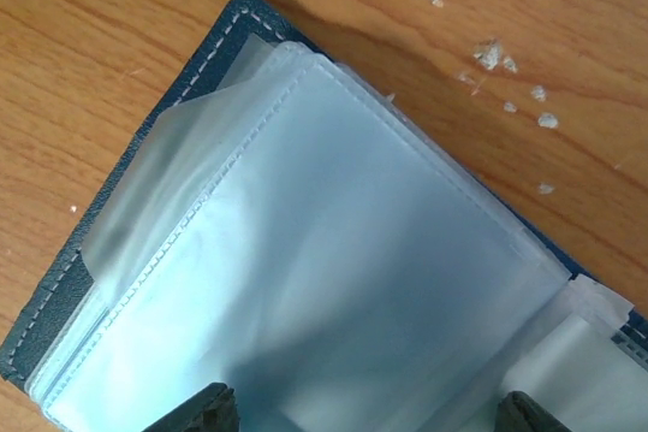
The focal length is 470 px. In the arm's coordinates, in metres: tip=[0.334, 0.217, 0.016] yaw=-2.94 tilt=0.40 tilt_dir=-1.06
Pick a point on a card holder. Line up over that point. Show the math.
Card holder: at (54, 309)
Spot straight below the gripper: (373, 403)
Error right in the picture ≈ -0.075 m
Error up in the picture ≈ 0.017 m
Picture right, in the arm's axes = (cos(yaw), sin(yaw)) = (cos(-2.94), sin(-2.94)) = (-0.980, -0.200)
Picture up, in the arm's axes = (-sin(yaw), cos(yaw)) = (0.200, -0.980)
Move = error right × picture right + error up × picture up = -0.075 × (-0.980, -0.200) + 0.017 × (0.200, -0.980) = (0.077, -0.002) m
New position = tip + move = (0.334, 0.217) + (0.077, -0.002) = (0.411, 0.215) m
Distance to move = √(0.077² + (-0.002)²) = 0.077 m
Lined up before moving (within 0.02 m)? 0.077 ≥ 0.02, so no
